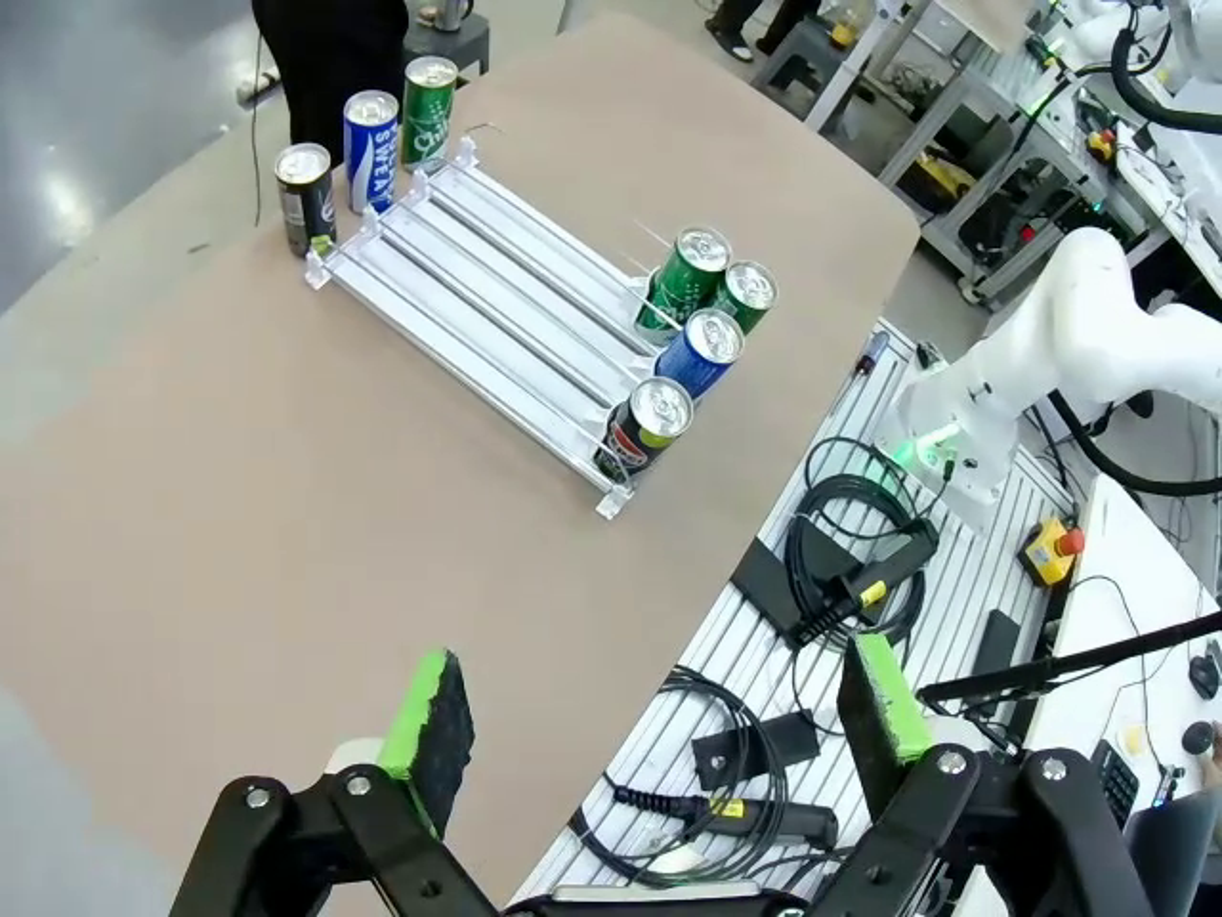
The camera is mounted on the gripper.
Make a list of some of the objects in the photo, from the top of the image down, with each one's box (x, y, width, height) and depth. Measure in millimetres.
1. green soda can: [401, 55, 57, 115]; 592 mm
2. blue soda can: [344, 90, 55, 124]; 564 mm
3. silver metal rack: [306, 138, 353, 382]; 669 mm
4. black soda can: [275, 143, 63, 115]; 538 mm
5. green soda can: [636, 227, 95, 115]; 577 mm
6. green soda can: [710, 262, 67, 72]; 578 mm
7. blue soda can: [655, 308, 90, 91]; 547 mm
8. black soda can: [594, 376, 101, 107]; 532 mm
9. black keypad: [1092, 741, 48, 88]; 714 mm

